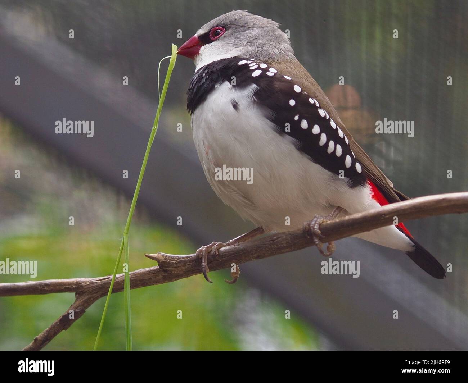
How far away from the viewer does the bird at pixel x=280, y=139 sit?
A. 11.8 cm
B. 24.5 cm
B. 24.5 cm
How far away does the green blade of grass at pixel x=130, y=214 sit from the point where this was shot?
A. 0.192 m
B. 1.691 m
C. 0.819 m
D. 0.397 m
A. 0.192 m
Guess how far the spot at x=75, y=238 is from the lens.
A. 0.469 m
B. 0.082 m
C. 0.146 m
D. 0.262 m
D. 0.262 m
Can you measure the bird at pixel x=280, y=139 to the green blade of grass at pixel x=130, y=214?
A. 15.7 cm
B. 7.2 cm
B. 7.2 cm
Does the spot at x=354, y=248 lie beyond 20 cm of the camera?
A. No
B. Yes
B. Yes
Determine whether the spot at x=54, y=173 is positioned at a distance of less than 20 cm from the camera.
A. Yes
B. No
B. No
